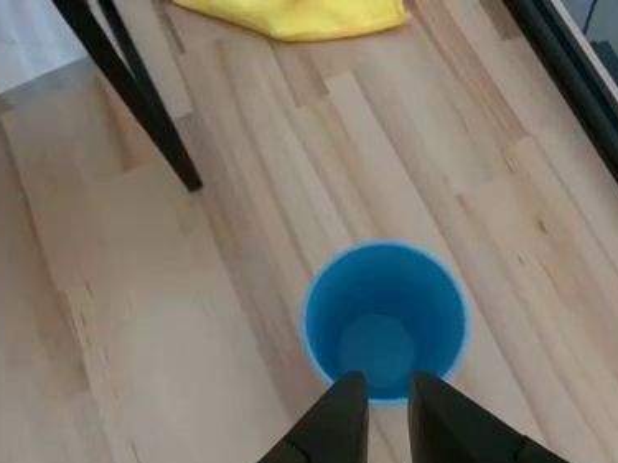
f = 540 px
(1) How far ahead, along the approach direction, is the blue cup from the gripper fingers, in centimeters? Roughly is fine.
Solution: 23 cm
